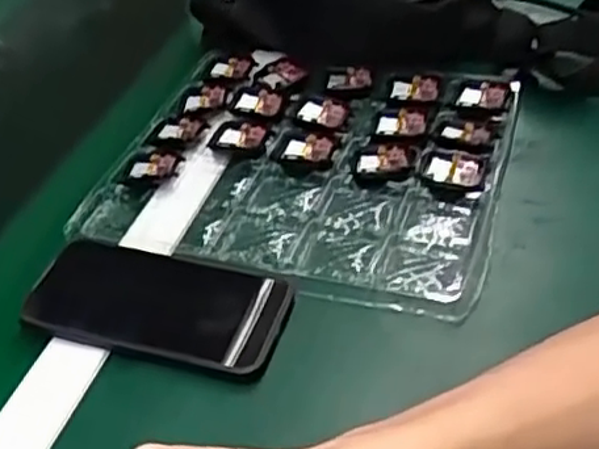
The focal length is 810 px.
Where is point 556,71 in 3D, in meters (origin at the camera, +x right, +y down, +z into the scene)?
(0.206, -0.123, 0.661)

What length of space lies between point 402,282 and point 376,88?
0.212 m

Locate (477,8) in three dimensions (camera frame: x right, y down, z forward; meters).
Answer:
(0.145, -0.176, 0.669)

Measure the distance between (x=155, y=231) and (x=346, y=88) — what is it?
0.710 ft

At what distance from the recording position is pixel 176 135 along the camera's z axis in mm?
647

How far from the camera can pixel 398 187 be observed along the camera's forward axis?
0.578 meters

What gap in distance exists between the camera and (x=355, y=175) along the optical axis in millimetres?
597

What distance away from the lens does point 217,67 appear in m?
0.716

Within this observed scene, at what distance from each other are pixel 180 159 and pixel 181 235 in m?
0.088

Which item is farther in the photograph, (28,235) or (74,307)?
(28,235)

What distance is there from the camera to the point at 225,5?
74.3 centimetres

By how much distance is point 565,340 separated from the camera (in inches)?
16.37

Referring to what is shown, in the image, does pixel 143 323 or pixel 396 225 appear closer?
pixel 143 323

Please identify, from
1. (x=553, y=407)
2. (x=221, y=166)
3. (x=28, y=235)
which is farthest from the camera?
(x=28, y=235)

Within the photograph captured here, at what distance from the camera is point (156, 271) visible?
0.526 meters

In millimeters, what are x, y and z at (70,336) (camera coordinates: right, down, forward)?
(-140, 69, 495)

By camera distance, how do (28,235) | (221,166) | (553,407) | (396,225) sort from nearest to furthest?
(553,407), (396,225), (221,166), (28,235)

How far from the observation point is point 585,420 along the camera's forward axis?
380 mm

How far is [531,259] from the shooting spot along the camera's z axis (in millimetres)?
533

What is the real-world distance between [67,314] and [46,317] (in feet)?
0.042

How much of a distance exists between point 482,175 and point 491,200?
0.95 inches

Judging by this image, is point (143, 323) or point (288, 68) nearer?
point (143, 323)

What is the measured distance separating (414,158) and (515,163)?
7.6 centimetres
